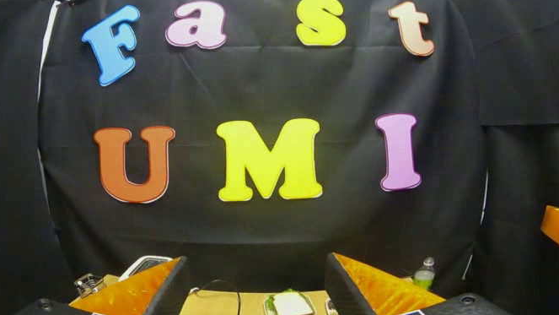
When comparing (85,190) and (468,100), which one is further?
(468,100)

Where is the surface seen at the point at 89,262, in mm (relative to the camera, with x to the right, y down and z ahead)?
(-740, 490, 798)

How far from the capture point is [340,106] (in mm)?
857

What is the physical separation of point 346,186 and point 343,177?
35 mm

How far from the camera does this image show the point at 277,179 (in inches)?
34.04

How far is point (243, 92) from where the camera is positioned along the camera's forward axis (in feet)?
2.724

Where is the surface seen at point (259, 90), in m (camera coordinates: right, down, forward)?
(-0.063, -0.242, 0.834)

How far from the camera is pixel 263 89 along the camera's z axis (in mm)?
835

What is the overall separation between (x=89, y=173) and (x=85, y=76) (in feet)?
1.319

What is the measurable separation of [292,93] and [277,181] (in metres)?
0.325

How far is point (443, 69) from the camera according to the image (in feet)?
2.801

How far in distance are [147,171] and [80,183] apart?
281 millimetres

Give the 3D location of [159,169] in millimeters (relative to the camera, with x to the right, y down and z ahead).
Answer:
(-391, 48, 819)

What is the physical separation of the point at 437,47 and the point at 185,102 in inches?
38.59

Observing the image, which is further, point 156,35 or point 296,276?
point 296,276

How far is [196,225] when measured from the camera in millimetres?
842

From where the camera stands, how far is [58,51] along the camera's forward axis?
0.698m

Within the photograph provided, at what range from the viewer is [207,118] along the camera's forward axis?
0.827 metres

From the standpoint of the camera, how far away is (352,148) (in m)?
0.873

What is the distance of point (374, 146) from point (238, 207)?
1.664 ft
